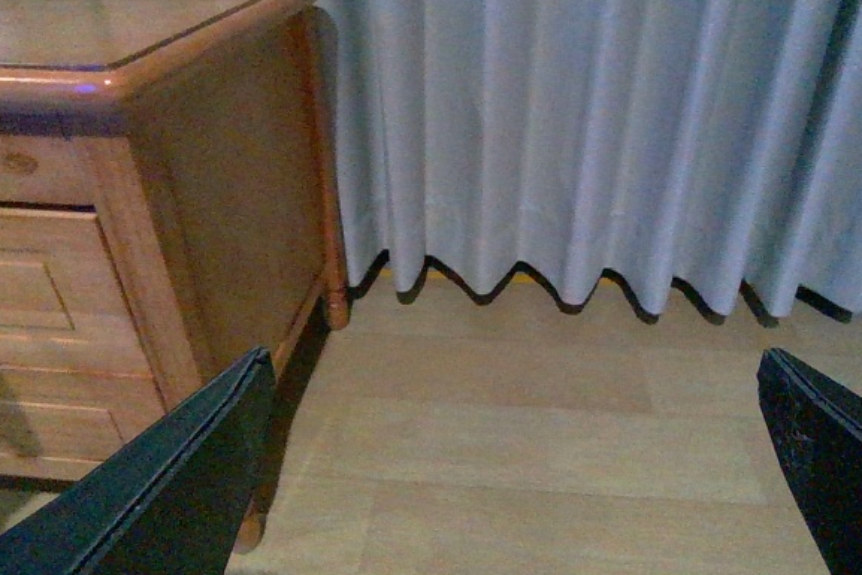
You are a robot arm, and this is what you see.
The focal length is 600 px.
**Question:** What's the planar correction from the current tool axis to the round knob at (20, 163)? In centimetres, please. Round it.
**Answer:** 30 cm to the left; 8 cm down.

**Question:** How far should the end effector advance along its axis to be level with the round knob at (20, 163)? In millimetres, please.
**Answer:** 282 mm.

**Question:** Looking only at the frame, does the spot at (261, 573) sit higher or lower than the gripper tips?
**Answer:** Lower.

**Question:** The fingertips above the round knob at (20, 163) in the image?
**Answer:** No.

